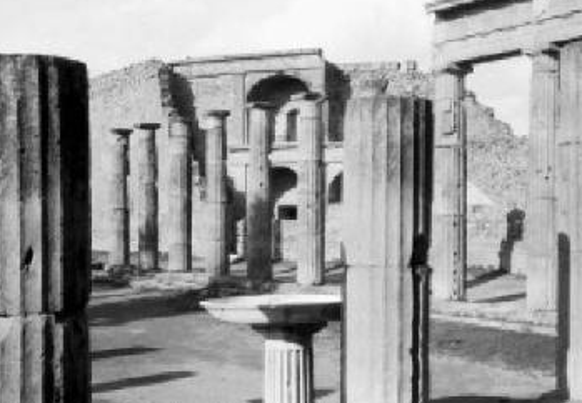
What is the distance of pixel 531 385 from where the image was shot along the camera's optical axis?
1093cm

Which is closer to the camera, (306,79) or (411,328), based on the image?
(411,328)

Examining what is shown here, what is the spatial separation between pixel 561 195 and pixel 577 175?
30 cm

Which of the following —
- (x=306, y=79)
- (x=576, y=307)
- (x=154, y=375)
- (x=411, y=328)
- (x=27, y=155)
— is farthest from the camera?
(x=306, y=79)

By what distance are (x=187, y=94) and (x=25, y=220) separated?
33.7 m

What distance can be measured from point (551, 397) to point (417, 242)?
3158 mm

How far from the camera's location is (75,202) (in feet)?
18.6

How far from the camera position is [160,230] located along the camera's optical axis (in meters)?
37.6

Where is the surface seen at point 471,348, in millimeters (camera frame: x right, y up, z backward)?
(2511, -2058, -13294)

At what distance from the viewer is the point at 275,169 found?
3464 centimetres

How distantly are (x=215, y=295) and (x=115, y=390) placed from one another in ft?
29.2

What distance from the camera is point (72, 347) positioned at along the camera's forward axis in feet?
18.4

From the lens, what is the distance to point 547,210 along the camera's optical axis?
15823mm

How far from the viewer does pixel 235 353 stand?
534 inches

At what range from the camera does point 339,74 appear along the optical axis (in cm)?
3729

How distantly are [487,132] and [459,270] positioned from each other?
14.4 metres

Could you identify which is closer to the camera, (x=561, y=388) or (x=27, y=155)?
(x=27, y=155)

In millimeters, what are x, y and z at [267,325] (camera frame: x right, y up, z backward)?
(-198, -1058, -8195)

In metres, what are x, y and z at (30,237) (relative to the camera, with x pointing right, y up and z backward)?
(-1.45, -0.20, -5.46)

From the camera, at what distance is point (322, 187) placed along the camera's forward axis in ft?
70.5

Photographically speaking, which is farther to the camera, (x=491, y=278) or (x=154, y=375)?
(x=491, y=278)

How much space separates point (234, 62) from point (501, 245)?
16680 mm

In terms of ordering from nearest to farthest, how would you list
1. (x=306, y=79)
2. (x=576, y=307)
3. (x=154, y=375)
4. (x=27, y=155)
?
(x=27, y=155), (x=576, y=307), (x=154, y=375), (x=306, y=79)
